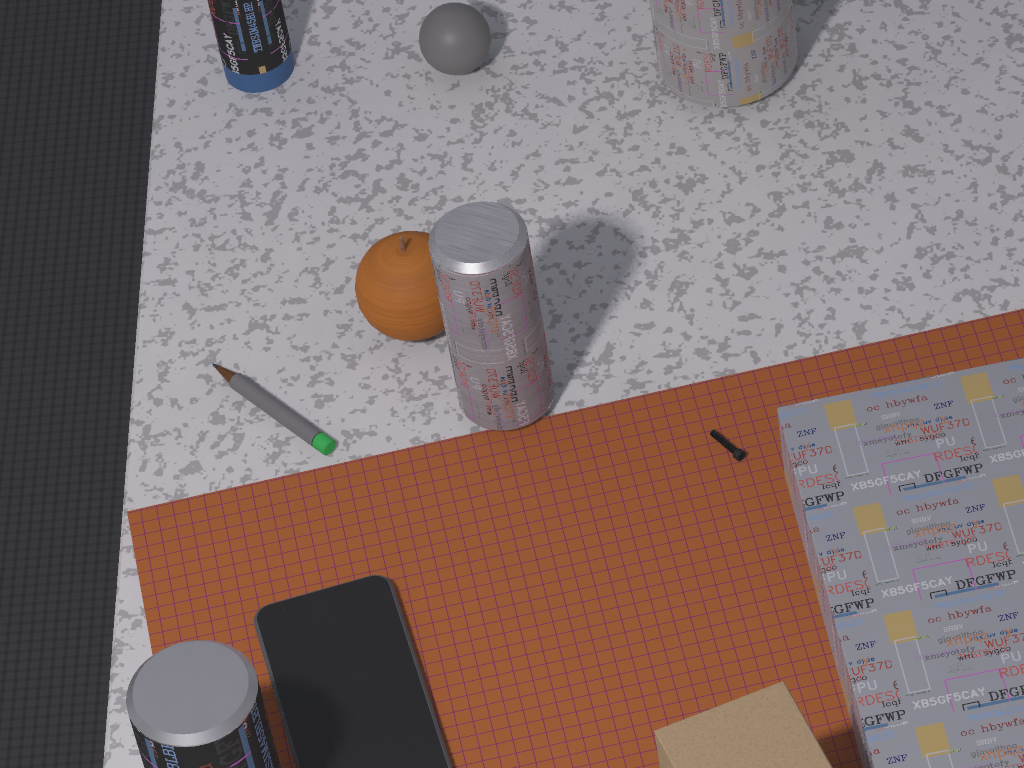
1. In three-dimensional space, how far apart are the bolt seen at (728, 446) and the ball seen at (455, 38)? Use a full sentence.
The straight-line distance between the bolt seen at (728, 446) and the ball seen at (455, 38) is 0.34 m.
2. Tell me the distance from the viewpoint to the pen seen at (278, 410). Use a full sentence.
The range from the camera to the pen seen at (278, 410) is 2.47 m.
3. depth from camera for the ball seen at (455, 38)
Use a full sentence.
From the viewpoint of this photo, the ball seen at (455, 38) is 2.61 m away.
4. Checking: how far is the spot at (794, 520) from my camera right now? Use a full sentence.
Seen from the camera, the spot at (794, 520) lies at a depth of 2.38 m.
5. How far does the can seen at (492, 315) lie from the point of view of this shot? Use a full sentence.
The range from the camera to the can seen at (492, 315) is 2.38 m.
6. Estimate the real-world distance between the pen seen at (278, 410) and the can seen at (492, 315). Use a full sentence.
The direct distance between the pen seen at (278, 410) and the can seen at (492, 315) works out to 0.16 m.
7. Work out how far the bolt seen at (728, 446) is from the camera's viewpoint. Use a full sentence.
Along the camera's viewing axis, the bolt seen at (728, 446) is 2.42 m out.
